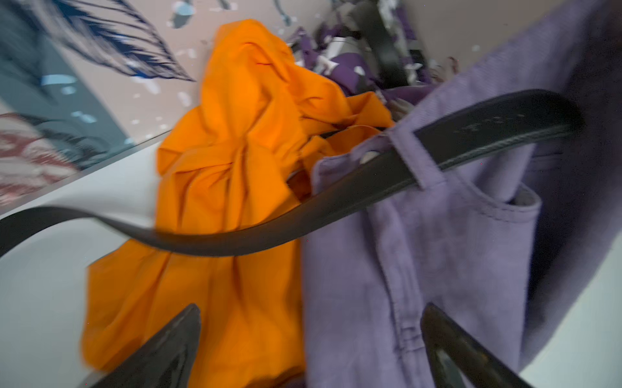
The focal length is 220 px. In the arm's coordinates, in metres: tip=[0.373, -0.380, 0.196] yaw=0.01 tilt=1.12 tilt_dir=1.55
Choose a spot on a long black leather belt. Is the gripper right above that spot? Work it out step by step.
Long black leather belt: at (353, 194)
Where the gripper would land: (299, 342)
Offset right in the image: about 0.034 m
Offset up in the image: about 0.077 m
Image right, in the arm's axes = (cos(yaw), sin(yaw)) = (cos(0.01), sin(0.01)) = (1.000, 0.010)
Image up, in the arm's axes = (-sin(yaw), cos(yaw)) = (-0.010, 1.000)
Move = offset right * image right + offset up * image up = 0.034 * (1.000, 0.010) + 0.077 * (-0.010, 1.000) = (0.033, 0.077) m
New position = tip + move = (0.373, -0.380) + (0.033, 0.077) = (0.406, -0.303) m
Length of the move = sqrt(0.033^2 + 0.077^2) = 0.084 m
Lined up (within 0.02 m)? 0.084 >= 0.02, so no
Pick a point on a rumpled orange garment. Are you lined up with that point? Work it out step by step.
Rumpled orange garment: at (235, 168)
Where the gripper would land: (299, 342)
Offset right in the image: about -0.087 m
Offset up in the image: about 0.173 m
Image right, in the arm's axes = (cos(yaw), sin(yaw)) = (cos(0.01), sin(0.01)) = (1.000, 0.010)
Image up, in the arm's axes = (-sin(yaw), cos(yaw)) = (-0.010, 1.000)
Move = offset right * image right + offset up * image up = -0.087 * (1.000, 0.010) + 0.173 * (-0.010, 1.000) = (-0.089, 0.172) m
New position = tip + move = (0.373, -0.380) + (-0.089, 0.172) = (0.284, -0.208) m
Length of the move = sqrt((-0.089)^2 + 0.172^2) = 0.194 m
Lined up (within 0.02 m)? 0.194 >= 0.02, so no
